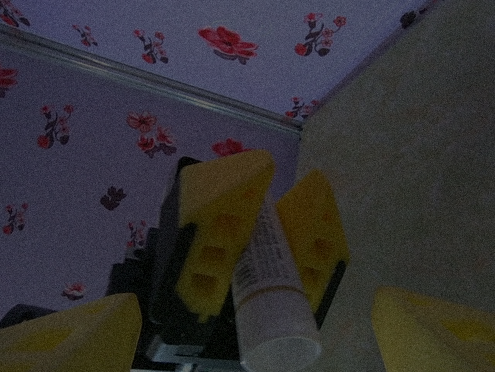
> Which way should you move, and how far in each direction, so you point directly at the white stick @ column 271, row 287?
0.5 cm right and 0.3 cm up in the gripper's own frame.
